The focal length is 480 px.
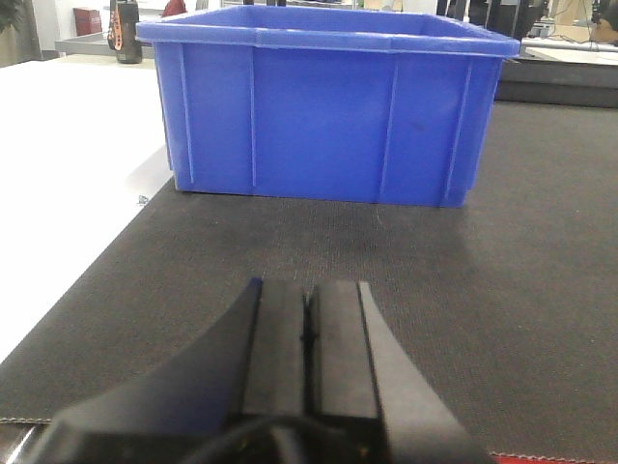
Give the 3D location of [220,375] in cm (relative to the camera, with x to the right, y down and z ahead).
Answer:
(-1.3, 2.7, 7.8)

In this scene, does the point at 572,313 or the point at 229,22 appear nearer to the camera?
the point at 572,313

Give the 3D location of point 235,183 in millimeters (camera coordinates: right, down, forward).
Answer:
(-68, -29, 514)

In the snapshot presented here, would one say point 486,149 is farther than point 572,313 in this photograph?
Yes

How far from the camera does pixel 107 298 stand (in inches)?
13.76

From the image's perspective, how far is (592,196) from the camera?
571 millimetres

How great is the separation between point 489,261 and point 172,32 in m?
0.353

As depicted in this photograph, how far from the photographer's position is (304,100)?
46.7cm

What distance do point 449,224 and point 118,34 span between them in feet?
4.222

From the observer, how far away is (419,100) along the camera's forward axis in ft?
1.511

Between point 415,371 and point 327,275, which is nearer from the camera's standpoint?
point 415,371

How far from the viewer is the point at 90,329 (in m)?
0.318

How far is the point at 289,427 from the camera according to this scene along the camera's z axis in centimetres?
7.1

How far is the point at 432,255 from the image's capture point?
1.383ft

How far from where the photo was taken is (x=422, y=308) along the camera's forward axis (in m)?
0.350

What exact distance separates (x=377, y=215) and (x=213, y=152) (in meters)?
0.181

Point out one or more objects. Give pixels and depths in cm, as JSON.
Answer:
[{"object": "blue bin", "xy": [323, 107], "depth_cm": 47.0}]

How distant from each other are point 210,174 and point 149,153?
248 millimetres
